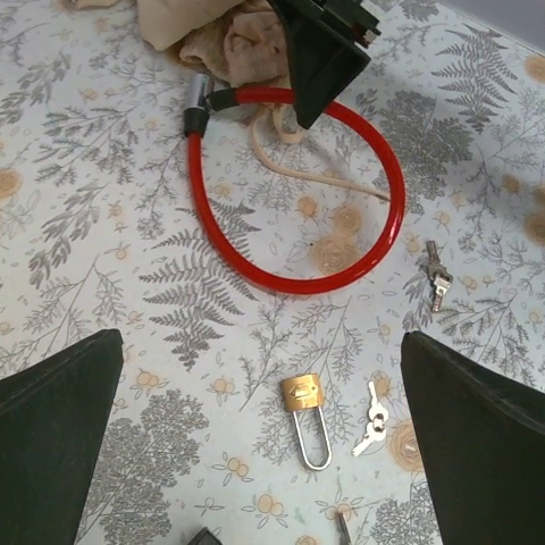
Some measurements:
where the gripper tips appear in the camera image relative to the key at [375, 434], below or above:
above
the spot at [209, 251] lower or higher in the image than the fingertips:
higher
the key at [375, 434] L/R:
right
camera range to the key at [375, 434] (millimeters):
394
